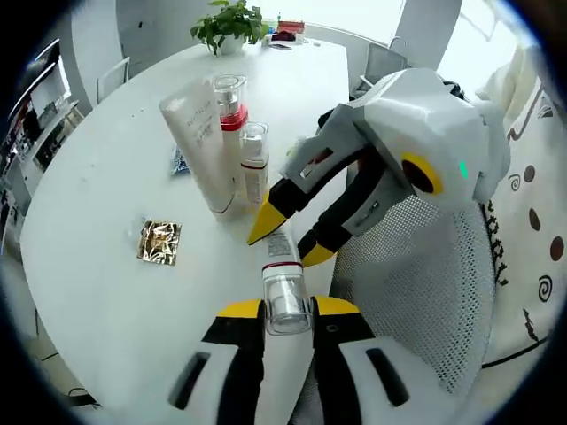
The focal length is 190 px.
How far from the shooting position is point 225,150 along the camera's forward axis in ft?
0.570

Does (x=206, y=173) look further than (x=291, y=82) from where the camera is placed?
No

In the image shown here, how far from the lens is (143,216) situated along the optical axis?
0.234 m

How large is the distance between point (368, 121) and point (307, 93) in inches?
18.77

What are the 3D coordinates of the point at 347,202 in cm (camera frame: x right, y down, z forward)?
(4.7, -0.8, 14.1)

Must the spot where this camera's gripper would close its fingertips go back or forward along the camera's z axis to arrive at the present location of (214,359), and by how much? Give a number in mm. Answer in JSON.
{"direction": "back", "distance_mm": 78}

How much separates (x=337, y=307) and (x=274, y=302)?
38 millimetres

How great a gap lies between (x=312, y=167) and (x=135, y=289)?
276 mm

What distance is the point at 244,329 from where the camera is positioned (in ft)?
0.241

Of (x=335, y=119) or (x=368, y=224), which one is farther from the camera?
(x=368, y=224)

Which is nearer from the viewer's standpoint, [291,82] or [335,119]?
[335,119]

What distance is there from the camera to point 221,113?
0.154 meters

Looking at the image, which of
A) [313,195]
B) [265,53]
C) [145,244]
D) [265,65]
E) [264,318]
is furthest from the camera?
[265,53]

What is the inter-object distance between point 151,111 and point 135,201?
0.328 metres

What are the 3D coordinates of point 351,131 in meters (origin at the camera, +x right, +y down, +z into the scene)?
(0.040, -0.051, 0.106)

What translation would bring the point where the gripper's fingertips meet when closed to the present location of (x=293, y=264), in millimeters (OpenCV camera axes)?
(7, -15, 1)

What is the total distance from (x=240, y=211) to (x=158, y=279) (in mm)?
156

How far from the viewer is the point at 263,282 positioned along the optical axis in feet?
0.396

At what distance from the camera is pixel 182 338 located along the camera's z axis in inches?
6.53

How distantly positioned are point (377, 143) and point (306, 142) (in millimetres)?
44

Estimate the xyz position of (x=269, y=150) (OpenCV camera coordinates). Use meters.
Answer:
(-0.032, -0.111, 0.322)

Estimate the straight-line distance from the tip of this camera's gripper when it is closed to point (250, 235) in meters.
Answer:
0.049

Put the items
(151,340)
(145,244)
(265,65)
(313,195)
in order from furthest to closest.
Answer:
(265,65)
(145,244)
(151,340)
(313,195)

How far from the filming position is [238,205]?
0.857ft

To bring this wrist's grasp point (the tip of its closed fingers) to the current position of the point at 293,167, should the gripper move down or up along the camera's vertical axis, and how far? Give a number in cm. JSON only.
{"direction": "up", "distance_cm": 7.9}

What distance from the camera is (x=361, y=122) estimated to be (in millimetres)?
92

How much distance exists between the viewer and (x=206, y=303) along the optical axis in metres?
0.195
